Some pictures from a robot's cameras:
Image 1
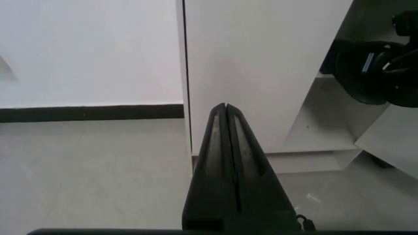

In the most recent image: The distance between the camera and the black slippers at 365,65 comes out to 37 centimeters.
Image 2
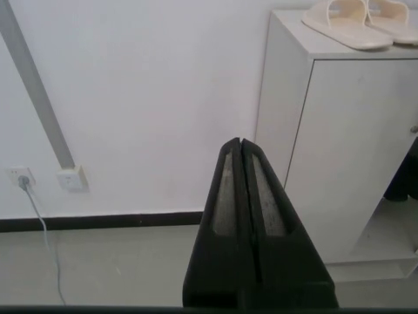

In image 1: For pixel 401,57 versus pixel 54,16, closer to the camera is pixel 401,57.
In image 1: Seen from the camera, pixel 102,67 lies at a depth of 61 centimeters.
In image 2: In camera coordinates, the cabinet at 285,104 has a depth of 50 centimeters.
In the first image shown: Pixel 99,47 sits 57 centimeters from the camera.
